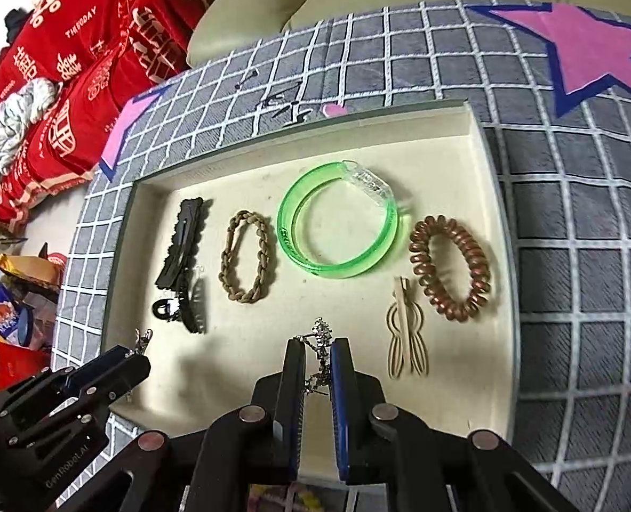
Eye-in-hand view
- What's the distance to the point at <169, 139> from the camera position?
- 12.9 in
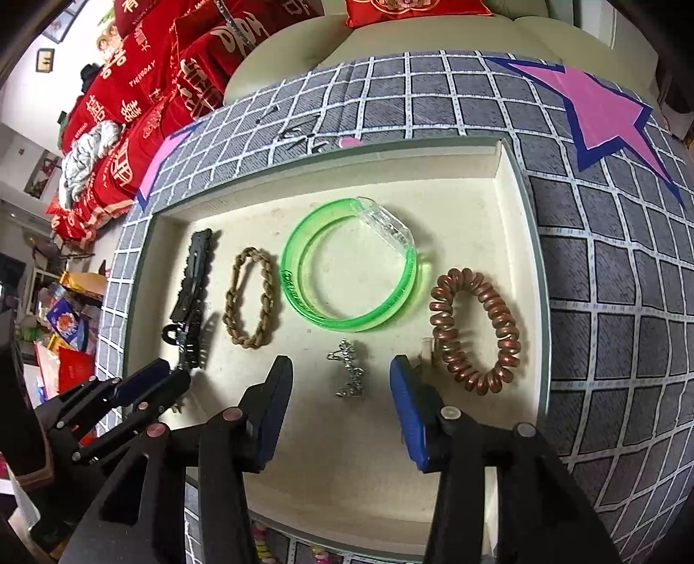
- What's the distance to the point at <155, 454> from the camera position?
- 2.1 in
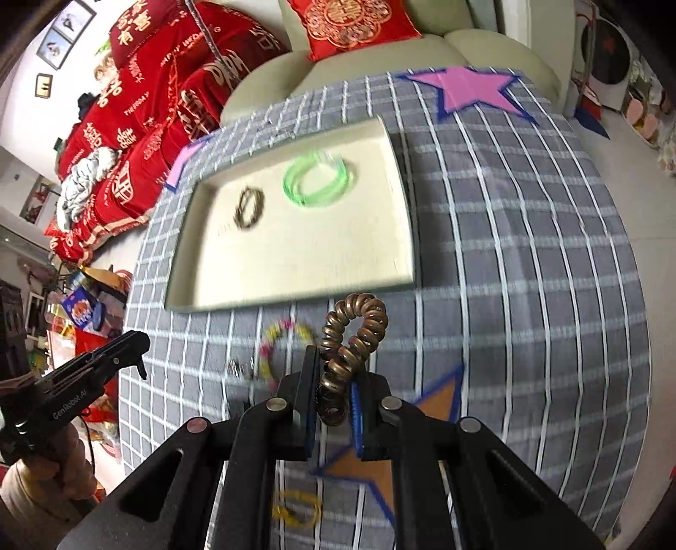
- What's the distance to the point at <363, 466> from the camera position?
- 7.2 in
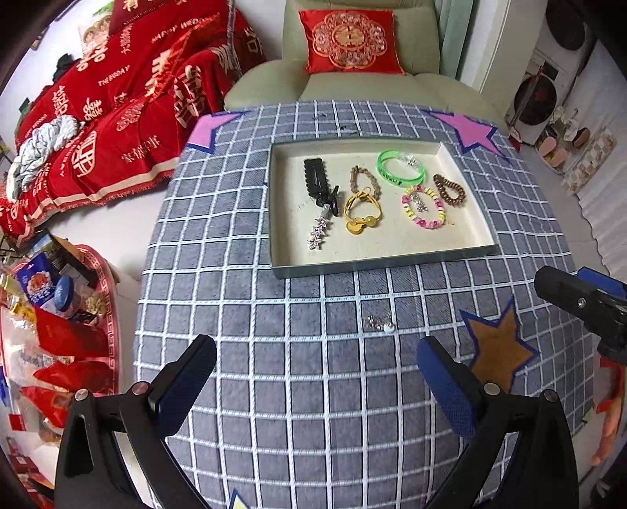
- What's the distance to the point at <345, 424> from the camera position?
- 8.3 in
